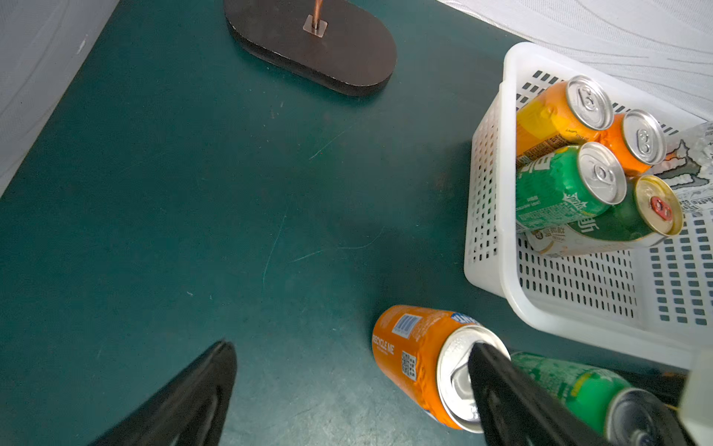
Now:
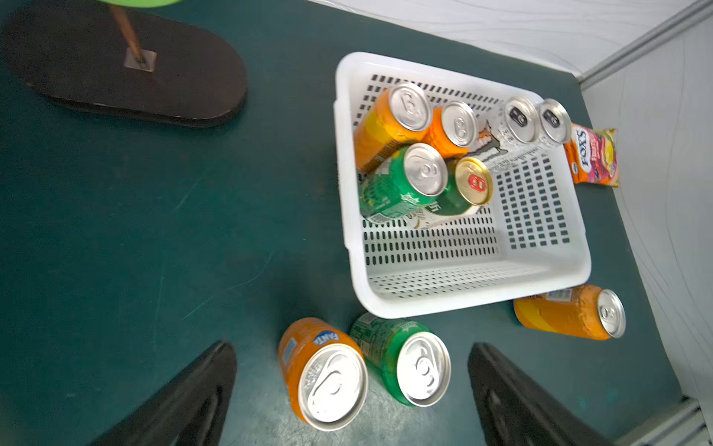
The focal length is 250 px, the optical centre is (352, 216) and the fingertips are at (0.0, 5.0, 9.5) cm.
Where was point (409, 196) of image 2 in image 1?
[575, 197]
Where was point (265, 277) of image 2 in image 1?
[372, 250]
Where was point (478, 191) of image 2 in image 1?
[662, 219]
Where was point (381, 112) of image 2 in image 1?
[551, 101]
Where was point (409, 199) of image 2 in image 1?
[573, 201]
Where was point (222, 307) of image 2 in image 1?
[328, 264]
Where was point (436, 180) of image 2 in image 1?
[612, 189]
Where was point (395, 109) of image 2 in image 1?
[572, 99]
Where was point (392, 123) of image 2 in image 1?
[564, 115]
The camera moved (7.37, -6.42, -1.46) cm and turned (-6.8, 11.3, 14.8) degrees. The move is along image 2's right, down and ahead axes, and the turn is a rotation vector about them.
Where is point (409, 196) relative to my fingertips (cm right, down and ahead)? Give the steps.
Same point in image 1: (575, 197)
Lens distortion: small
Corrected for the turn = (575, 197) rotated by (6.8, -11.3, -14.8) degrees = (490, 127)
Shift in x = 490 - 409 = 81 px
Pixels from centre = 490 - 352 = 138 px
Depth = (focal length * move right - pixels from centre * move ahead) / shift = (250 * 7.37 - 138 * (-1.46)) / 81 = (1842.5 - (-201.48)) / 81 = 2043.98 / 81 = 25.2 cm
Right of the camera = (x - centre x) * depth / focal length = (409 - 352) * 25.2 / 250 = 5.7 cm
Down from the camera = (y - centre y) * depth / focal length = (196 - 216) * 25.2 / 250 = -2.0 cm
Offset = (right, down, depth) - fingertips = (5.7, -2.0, 25.2) - (0.0, 5.0, 9.5) = (5.7, -7.0, 15.7) cm
Is that point where the fingertips would close? no
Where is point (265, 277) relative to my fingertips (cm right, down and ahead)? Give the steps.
Same point in image 1: (372, 250)
Lens distortion: small
Corrected for the turn = (372, 250) rotated by (6.8, -11.3, -14.8) degrees = (327, 221)
Shift in x = 327 - 265 = 62 px
Pixels from centre = 327 - 352 = -25 px
Depth = (focal length * move right - pixels from centre * move ahead) / shift = (250 * 7.37 - (-25) * (-1.46)) / 62 = (1842.5 - 36.5) / 62 = 1806 / 62 = 29.1 cm
Right of the camera ~ -10.1 cm
Down from the camera ~ 6.7 cm
Offset = (right, down, depth) - fingertips = (-10.1, 6.7, 29.1) - (0.0, 5.0, 9.5) = (-10.1, 1.7, 19.6) cm
Is that point where the fingertips would close? no
